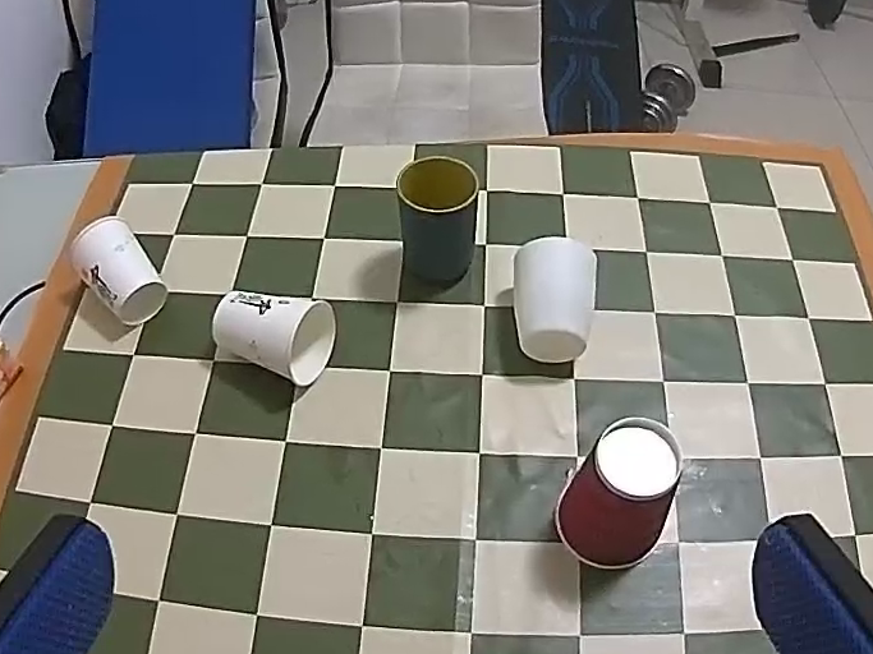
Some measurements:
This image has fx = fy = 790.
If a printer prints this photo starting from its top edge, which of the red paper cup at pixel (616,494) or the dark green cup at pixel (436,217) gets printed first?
The dark green cup.
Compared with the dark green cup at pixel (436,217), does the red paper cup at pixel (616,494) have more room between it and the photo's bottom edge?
No.
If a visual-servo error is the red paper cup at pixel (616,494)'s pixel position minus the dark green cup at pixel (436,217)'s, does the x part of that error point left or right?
Right.
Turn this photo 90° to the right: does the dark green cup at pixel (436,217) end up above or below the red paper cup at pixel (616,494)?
Above.
